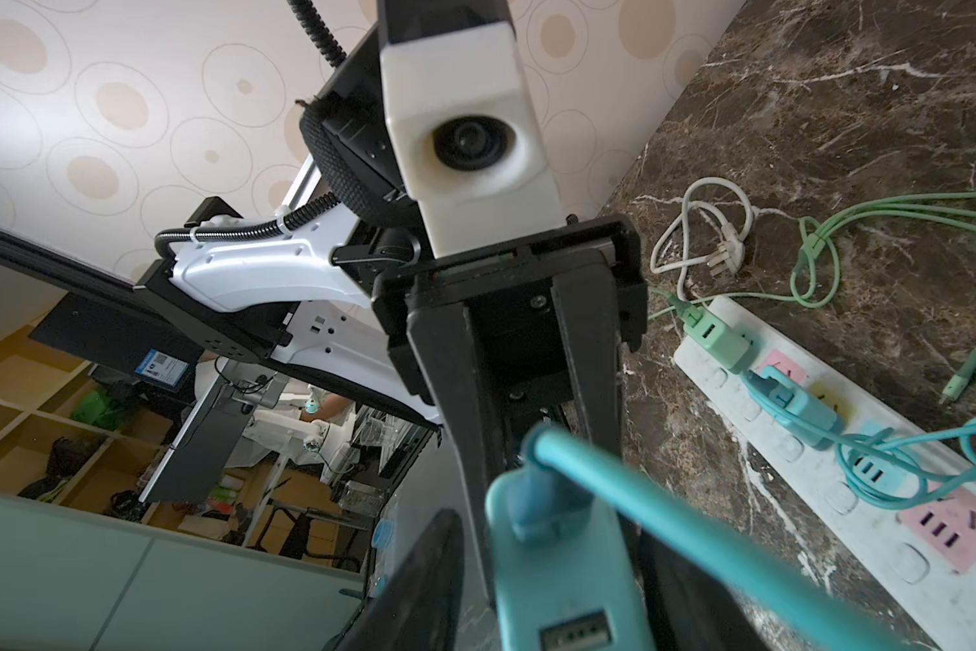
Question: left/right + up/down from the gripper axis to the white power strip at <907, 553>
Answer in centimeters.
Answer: Go 19 cm right and 14 cm down.

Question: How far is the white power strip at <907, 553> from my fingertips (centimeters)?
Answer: Close to 26 cm.

